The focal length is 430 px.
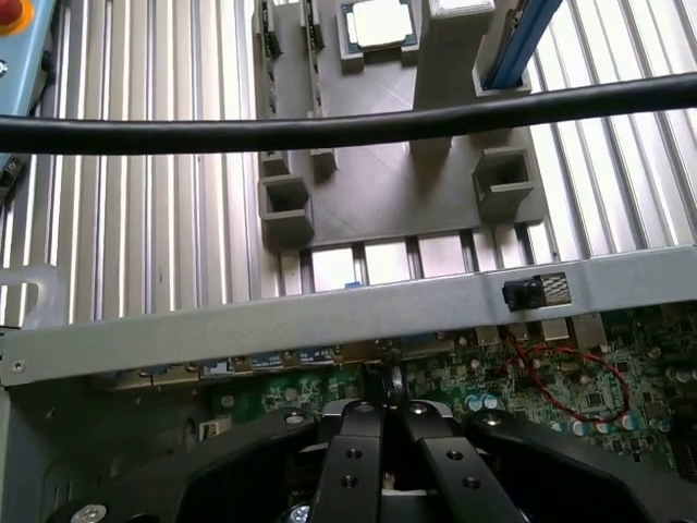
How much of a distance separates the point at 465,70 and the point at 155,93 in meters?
0.262

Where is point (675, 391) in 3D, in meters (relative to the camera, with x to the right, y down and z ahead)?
(0.199, 0.076, 0.257)

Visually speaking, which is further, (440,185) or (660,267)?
(440,185)

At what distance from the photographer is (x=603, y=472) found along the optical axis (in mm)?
81

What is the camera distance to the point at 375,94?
339 millimetres

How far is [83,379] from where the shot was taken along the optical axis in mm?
171

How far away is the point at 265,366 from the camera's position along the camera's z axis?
183mm

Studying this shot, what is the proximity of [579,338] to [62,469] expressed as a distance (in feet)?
0.838

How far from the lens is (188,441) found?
26.1cm

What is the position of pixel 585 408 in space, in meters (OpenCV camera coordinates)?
(0.145, 0.086, 0.259)

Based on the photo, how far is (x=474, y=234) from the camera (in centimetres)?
31.3

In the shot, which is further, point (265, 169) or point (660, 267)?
point (265, 169)

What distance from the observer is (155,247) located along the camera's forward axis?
0.325 metres

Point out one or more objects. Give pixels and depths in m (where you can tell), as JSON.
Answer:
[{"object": "rack", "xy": [380, 186], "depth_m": 0.320}, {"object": "black cable", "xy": [327, 131]}, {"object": "case wall", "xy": [327, 316], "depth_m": 0.132}]

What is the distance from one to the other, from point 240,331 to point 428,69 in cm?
17.5

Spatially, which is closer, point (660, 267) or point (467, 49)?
point (660, 267)

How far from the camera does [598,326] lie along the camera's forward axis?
9.53 inches

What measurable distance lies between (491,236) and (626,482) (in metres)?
0.248
